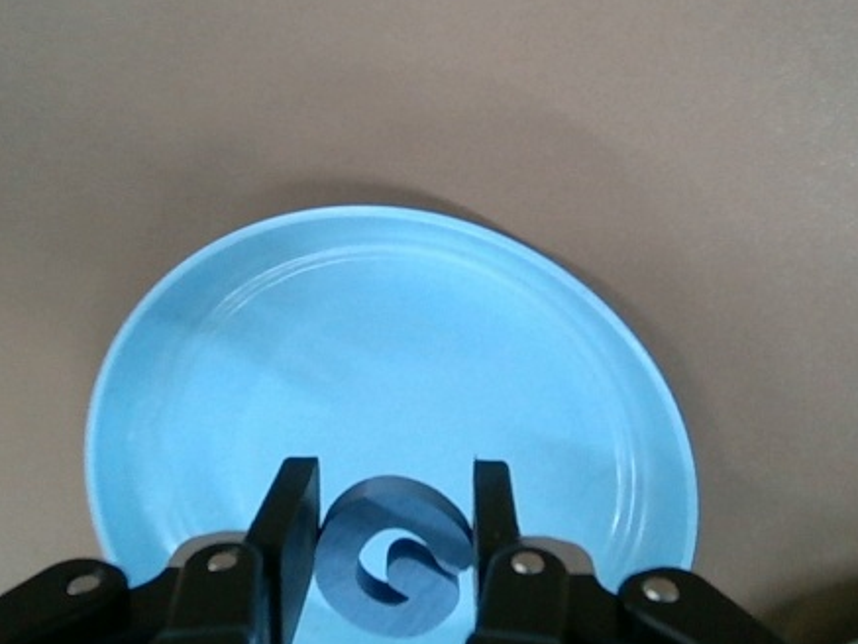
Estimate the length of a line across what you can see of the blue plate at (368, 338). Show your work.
Physical span ~ 17.9 cm
Edges: (95, 393), (670, 398)
Span in pixels = sqrt((670 - 95)**2 + (398 - 393)**2) = 575 px
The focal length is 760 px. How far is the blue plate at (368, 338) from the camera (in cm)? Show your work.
Distance = focal length * physical span / span in pixels = 760 * 17.9 / 575 = 23.7 cm
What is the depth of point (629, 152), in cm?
23.2
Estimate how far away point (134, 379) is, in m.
0.249
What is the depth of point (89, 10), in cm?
24.3
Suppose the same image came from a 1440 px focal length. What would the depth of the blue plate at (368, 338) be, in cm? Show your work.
Distance = focal length * physical span / span in pixels = 1440 * 17.9 / 575 = 44.8 cm
